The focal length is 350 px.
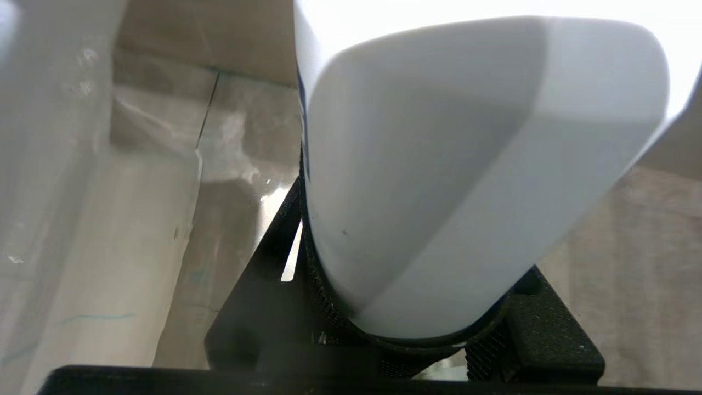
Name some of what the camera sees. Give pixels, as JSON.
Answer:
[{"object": "bottle", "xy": [465, 164]}]

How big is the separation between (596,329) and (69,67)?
2.240 feet

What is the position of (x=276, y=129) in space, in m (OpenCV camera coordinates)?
(-0.124, -0.110, 0.570)

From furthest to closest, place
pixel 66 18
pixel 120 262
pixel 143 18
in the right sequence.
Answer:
pixel 143 18, pixel 120 262, pixel 66 18

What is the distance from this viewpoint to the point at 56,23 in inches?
5.45

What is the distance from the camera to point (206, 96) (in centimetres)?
56.0

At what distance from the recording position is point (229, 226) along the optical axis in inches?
20.51

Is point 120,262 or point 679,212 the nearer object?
point 120,262

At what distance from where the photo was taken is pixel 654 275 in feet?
1.93

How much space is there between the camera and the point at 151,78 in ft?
1.80

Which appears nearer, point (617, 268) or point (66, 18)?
point (66, 18)

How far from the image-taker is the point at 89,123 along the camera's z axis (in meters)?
0.18

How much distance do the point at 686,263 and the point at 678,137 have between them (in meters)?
0.23

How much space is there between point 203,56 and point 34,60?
0.47 metres

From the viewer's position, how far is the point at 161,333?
18.51 inches

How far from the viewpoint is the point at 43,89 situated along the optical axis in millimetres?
138

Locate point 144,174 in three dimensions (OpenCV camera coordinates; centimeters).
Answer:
(-23.0, -2.6, 38.8)

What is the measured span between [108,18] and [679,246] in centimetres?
84.1
